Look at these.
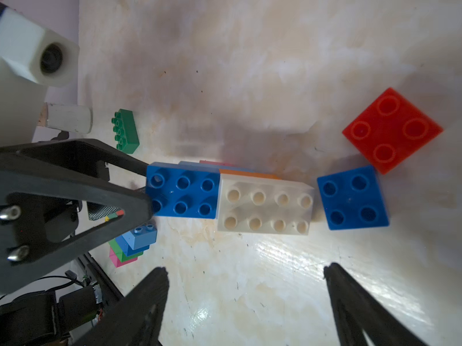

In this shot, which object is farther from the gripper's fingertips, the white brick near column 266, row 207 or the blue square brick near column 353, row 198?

The blue square brick

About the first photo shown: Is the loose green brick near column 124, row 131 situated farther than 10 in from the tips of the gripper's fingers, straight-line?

Yes

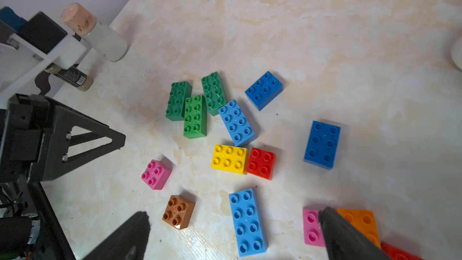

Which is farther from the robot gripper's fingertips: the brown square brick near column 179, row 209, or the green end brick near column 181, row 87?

The green end brick

